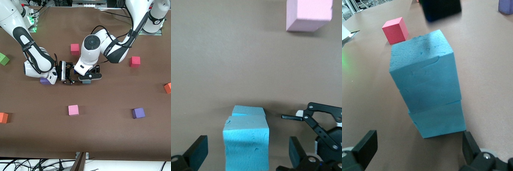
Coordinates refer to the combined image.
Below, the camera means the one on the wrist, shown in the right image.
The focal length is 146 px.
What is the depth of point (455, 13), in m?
0.10
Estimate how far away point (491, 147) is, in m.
0.17
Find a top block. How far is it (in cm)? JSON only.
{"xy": [424, 73], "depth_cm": 13.4}
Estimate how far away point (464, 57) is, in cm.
32.8
